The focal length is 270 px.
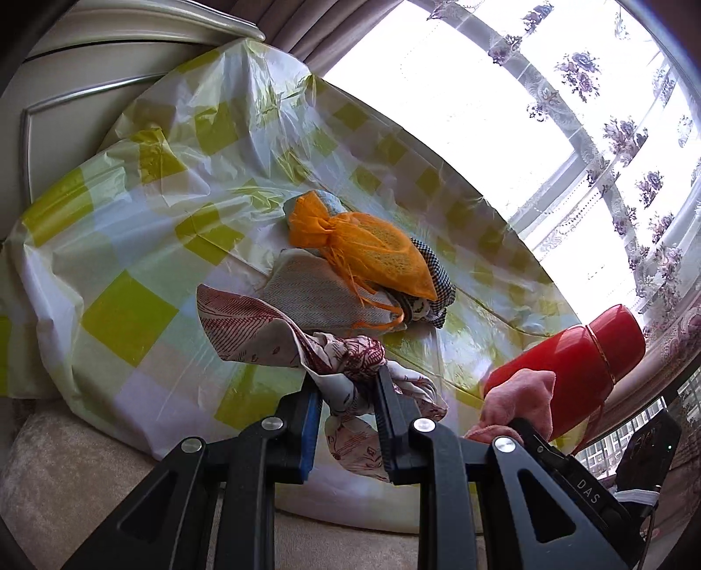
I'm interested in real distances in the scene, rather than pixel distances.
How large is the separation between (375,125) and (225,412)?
1.863 ft

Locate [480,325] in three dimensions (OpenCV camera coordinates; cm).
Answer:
(25.1, 4.3, 46.0)

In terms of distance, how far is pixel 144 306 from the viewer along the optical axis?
147 mm

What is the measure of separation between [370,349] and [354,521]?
12.5 cm

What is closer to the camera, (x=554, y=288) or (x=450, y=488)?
(x=450, y=488)

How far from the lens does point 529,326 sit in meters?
0.539

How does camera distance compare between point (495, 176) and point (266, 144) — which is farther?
point (495, 176)

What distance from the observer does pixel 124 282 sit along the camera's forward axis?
0.471 feet

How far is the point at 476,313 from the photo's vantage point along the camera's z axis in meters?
0.481

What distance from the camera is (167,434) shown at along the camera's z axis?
0.365 ft

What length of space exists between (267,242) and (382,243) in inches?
4.76

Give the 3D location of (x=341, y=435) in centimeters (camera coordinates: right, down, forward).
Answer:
(-0.2, 6.5, 12.1)

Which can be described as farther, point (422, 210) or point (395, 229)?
point (422, 210)

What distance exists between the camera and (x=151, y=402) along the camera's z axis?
116mm

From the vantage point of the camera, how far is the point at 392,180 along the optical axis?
1.681ft

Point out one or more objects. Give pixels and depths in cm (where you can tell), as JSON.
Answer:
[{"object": "pale green cloth", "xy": [329, 200]}, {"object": "beige herringbone cloth", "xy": [316, 298], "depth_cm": 19.0}, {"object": "yellow-checked plastic tablecloth", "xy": [132, 316], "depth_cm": 13.7}, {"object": "white cabinet", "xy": [79, 101]}, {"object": "red-and-white patterned cloth", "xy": [281, 338], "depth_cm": 11.2}, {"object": "orange mesh pouch", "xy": [373, 250]}]

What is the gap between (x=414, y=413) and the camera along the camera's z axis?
8.7 cm

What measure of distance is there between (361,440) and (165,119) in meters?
0.302
